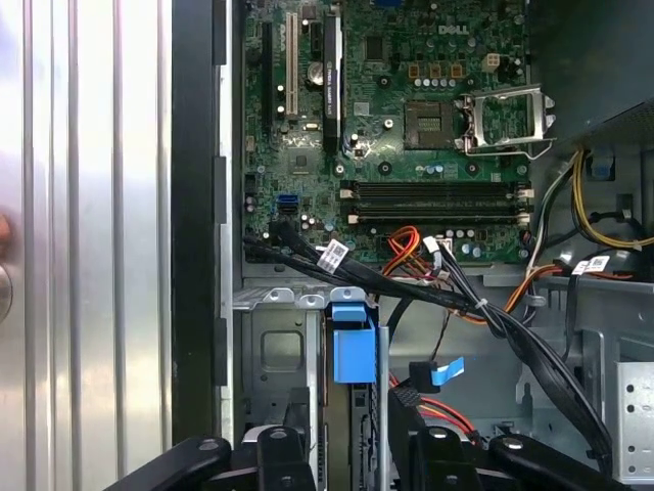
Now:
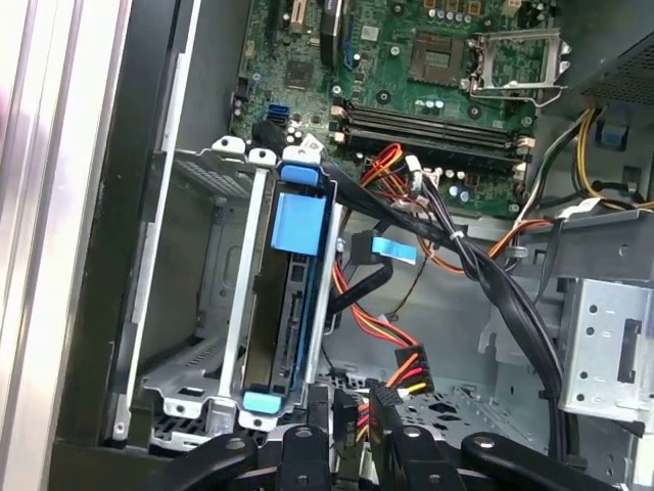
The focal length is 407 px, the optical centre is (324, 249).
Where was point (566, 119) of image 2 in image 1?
[558, 159]
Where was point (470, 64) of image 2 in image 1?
[461, 124]
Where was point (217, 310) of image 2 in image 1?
[260, 394]
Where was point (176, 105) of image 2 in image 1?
[226, 273]
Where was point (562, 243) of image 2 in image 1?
[580, 300]
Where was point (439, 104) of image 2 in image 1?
[439, 169]
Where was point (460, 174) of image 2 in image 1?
[469, 232]
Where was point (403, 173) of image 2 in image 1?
[423, 254]
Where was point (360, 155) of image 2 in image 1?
[373, 231]
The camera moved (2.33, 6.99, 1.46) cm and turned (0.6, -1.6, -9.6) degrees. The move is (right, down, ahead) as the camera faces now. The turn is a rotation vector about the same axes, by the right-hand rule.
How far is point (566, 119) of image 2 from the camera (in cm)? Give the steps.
Same point in image 1: (558, 159)
Lens distortion: small
Without the rotation = (558, 159) rotated by (-0.6, 1.6, 9.6) degrees = (585, 204)
Parallax in y = 204 − 119 = 85 px
Pixels from centre = 204 − 249 = -45 px
Depth = (focal length × move down − pixels from centre × move ahead) ÷ parallax = (407 × 6.99 − (-45) × 1.46) ÷ 85 = (2844.93 − (-65.7)) ÷ 85 = 2910.63 ÷ 85 = 34.2 cm
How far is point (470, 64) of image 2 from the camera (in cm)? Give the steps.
Same point in image 1: (461, 124)
Lens distortion: small
Without the rotation = (461, 124) rotated by (-0.6, 1.6, 9.6) degrees = (492, 153)
Parallax in y = 153 − 64 = 89 px
Pixels from centre = 153 − 249 = -96 px
Depth = (focal length × move down − pixels from centre × move ahead) ÷ parallax = (407 × 6.99 − (-96) × 1.46) ÷ 89 = (2844.93 − (-140.16)) ÷ 89 = 2985.09 ÷ 89 = 33.5 cm
